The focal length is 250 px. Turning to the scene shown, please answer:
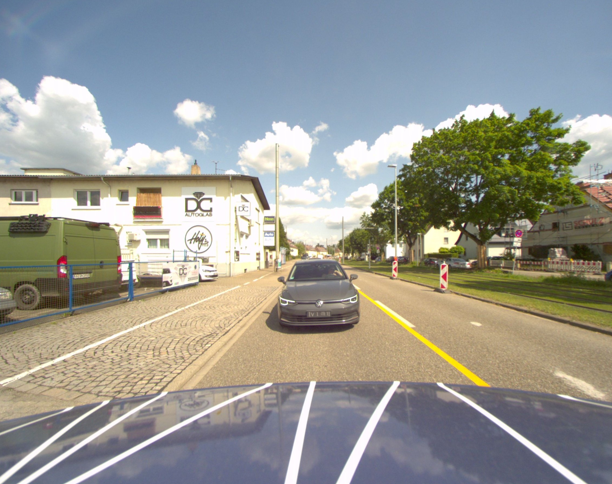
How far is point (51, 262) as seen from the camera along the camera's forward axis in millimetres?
6755

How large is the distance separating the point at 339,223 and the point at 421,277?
114 ft

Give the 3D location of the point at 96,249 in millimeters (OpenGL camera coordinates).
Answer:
(-6565, -255, -8006)

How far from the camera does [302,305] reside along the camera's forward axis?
15.8 feet

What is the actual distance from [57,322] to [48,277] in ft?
4.99

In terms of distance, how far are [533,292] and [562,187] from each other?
38.5 feet

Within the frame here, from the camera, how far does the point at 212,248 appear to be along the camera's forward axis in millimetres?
18097

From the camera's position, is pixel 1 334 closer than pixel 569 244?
Yes

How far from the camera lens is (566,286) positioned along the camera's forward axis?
40.3 feet

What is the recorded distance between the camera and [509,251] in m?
35.8

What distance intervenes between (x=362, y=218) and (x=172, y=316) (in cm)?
5322

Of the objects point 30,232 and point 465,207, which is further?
point 465,207

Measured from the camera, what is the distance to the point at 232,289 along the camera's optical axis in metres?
12.2

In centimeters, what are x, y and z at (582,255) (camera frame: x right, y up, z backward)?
(2827, -144, -2434)

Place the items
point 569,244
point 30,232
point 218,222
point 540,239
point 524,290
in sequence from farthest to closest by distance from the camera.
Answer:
point 540,239
point 569,244
point 218,222
point 524,290
point 30,232

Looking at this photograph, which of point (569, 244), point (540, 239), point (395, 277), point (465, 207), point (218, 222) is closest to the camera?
point (395, 277)

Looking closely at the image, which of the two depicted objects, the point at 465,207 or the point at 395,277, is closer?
the point at 395,277

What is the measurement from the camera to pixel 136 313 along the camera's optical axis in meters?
6.97

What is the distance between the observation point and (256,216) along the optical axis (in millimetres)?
24902

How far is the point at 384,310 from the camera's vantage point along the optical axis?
7072mm

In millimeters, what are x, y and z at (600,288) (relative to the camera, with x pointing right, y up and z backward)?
(14052, -2221, -11235)

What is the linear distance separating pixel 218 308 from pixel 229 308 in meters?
0.35

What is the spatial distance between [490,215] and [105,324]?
2382 cm
